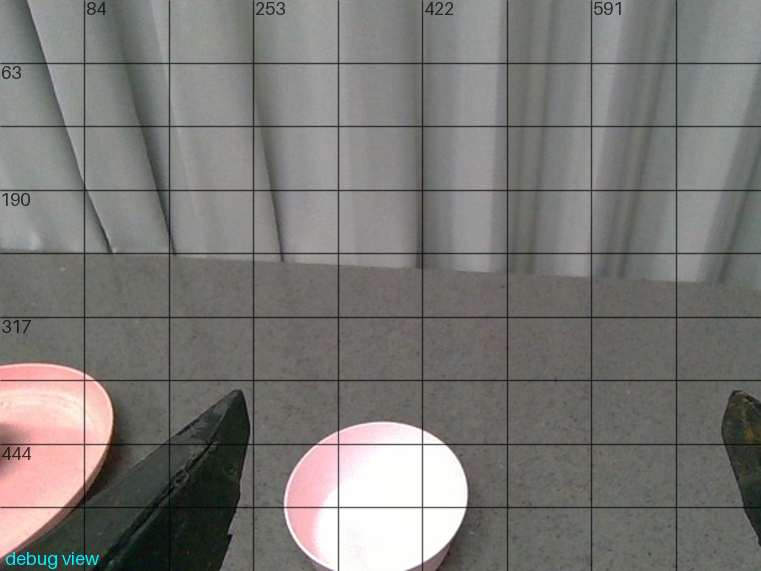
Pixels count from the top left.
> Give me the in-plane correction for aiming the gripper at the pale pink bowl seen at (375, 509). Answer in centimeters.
5 cm left; 29 cm down
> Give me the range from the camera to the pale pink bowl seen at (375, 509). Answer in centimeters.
43 cm
